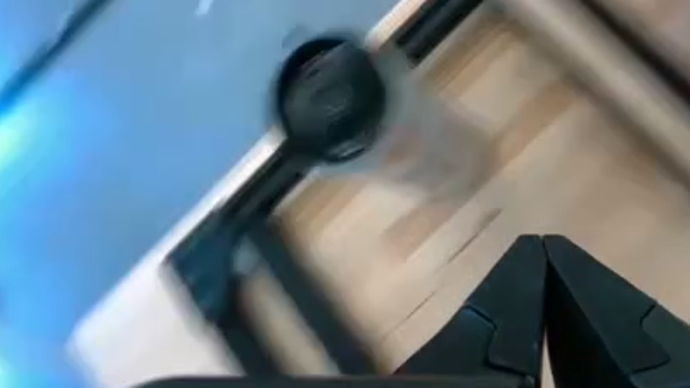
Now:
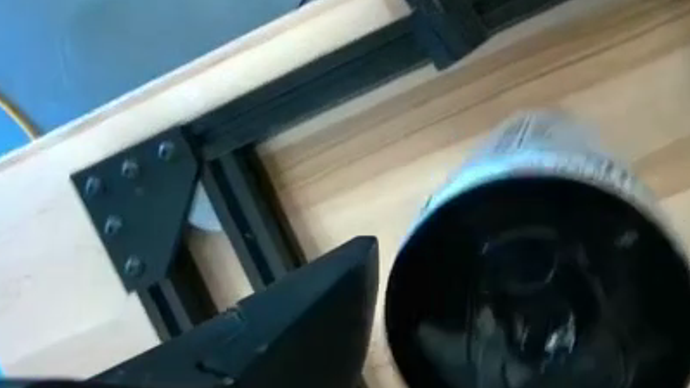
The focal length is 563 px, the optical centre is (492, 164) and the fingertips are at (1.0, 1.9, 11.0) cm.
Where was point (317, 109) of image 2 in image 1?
[298, 177]
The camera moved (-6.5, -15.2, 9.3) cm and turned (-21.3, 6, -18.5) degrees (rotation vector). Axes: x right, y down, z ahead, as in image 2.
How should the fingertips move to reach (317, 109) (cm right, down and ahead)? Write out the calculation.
In image 1: (298, 177)
Lens distortion: small
With the camera's turn undone = (298, 177) rotated by (21.3, -6, 18.5) degrees = (253, -126)
Parallax in y = -126 - 109 = -235 px
Pixels from centre = -126 - 164 = -290 px
Depth = (focal length × move down - pixels from centre × move ahead) / parallax = (563 × (-15.2) - (-290) × 9.3) / (-235) = (-8557.6 - (-2697)) / (-235) = -5860.6 / (-235) = 24.9 cm
Right of the camera = (x - centre x) × depth / focal length = (317 - 492) × 24.9 / 563 = -7.7 cm
Down from the camera = (y - centre y) × depth / focal length = (109 - 164) × 24.9 / 563 = -2.4 cm
From the fingertips = (right, down, depth) - fingertips = (-7.7, -2.4, 24.9) - (1.0, 1.9, 11.0) = (-8.7, -4.3, 13.9) cm
Between the fingers? no
